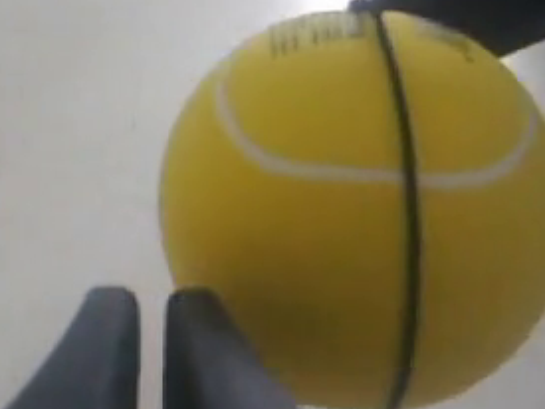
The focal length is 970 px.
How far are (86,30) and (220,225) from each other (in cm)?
46.3

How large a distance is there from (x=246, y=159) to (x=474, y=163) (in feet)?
0.094

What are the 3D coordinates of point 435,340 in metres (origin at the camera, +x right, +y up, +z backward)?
(0.020, -0.017, -0.129)

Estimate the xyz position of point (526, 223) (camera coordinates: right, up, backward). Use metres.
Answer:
(0.032, -0.002, -0.130)

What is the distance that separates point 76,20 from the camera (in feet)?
1.891

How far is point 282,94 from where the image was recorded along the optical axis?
0.131 meters

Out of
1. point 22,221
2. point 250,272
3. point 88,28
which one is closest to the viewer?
point 250,272

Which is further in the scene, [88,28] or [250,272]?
[88,28]

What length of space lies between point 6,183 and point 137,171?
0.200 ft

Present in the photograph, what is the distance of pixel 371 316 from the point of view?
12.7 cm

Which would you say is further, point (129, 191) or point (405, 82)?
point (129, 191)

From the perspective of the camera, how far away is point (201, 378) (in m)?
0.093

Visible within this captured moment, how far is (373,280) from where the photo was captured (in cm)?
12.5

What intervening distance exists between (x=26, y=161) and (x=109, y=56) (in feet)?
0.377

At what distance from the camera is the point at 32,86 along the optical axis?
1.669 ft

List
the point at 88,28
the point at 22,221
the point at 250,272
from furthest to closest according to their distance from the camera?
the point at 88,28 > the point at 22,221 > the point at 250,272

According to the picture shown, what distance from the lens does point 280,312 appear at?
0.423ft

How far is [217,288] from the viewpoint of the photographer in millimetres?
132

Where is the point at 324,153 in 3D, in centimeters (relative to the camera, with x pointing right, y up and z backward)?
(0.6, 0.6, -12.5)

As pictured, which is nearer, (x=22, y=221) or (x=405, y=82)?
(x=405, y=82)

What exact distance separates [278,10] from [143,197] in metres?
0.219

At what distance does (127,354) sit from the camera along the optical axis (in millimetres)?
100

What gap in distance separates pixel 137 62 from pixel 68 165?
0.110 meters
